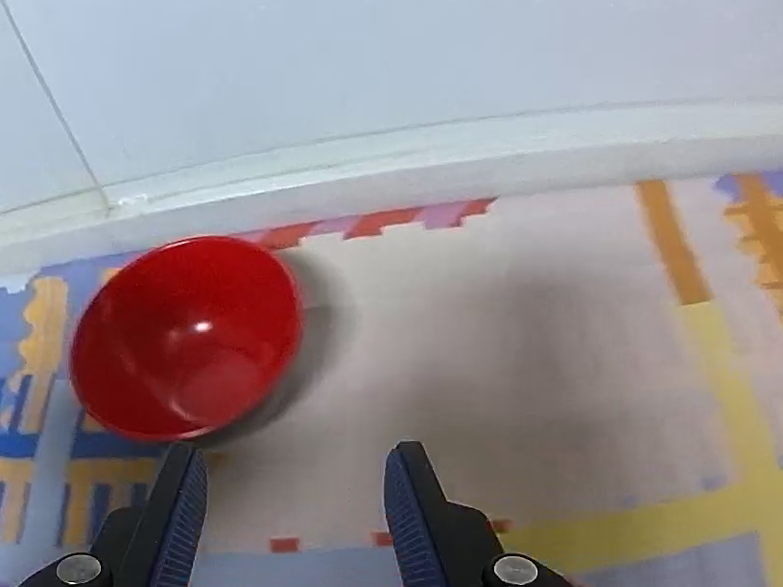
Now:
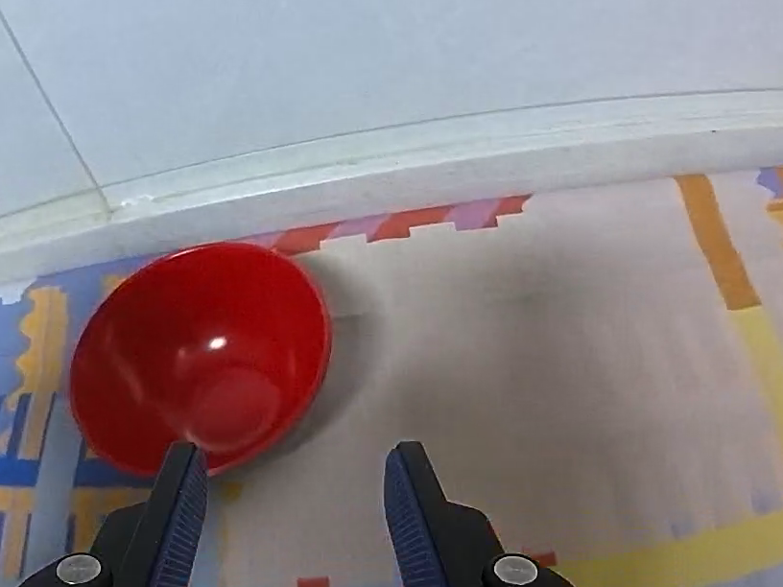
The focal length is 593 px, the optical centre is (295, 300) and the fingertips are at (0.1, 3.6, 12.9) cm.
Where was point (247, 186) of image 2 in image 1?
[234, 187]
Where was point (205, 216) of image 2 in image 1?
[196, 214]
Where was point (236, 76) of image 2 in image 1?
[226, 87]
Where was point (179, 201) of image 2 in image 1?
[172, 201]
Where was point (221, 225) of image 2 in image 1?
[210, 223]
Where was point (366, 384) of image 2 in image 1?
[338, 365]
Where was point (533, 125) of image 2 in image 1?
[499, 133]
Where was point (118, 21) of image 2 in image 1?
[121, 36]
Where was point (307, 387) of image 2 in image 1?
[284, 366]
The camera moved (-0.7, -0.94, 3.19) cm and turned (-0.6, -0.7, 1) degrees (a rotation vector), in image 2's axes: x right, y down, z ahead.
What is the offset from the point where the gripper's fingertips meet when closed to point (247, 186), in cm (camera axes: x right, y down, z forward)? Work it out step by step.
Match in image 1: (234, 187)
Lens distortion: small
With the camera's turn undone = (234, 187) rotated by (0.6, 0.7, -1) degrees = (239, 182)
Parallax in x = 239 − 247 = -8 px, too small to triangulate
Depth by eye ≈ 34.3 cm
Right of the camera = (x − centre x) × depth ÷ focal length = (247 − 295) × 34.3 ÷ 593 = -2.8 cm
Down from the camera = (y − centre y) × depth ÷ focal length = (186 − 300) × 34.3 ÷ 593 = -6.6 cm
From the fingertips = (right, down, depth) − fingertips = (-2.8, -6.6, 34.3) − (0.1, 3.6, 12.9) = (-2.9, -10.2, 21.4) cm
Between the fingers? no
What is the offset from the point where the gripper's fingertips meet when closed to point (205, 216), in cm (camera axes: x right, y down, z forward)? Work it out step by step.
Match in image 1: (196, 214)
Lens distortion: small
With the camera's turn undone = (196, 214) rotated by (0.6, 0.7, -1) degrees = (202, 210)
Parallax in y = 210 − 216 = -6 px, too small to triangulate
Depth by eye ≈ 35.0 cm
Right of the camera = (x − centre x) × depth ÷ focal length = (205 − 295) × 35.0 ÷ 593 = -5.3 cm
Down from the camera = (y − centre y) × depth ÷ focal length = (216 − 300) × 35.0 ÷ 593 = -5.0 cm
From the fingertips = (right, down, depth) − fingertips = (-5.3, -5.0, 35.0) − (0.1, 3.6, 12.9) = (-5.4, -8.6, 22.1) cm
Between the fingers? no
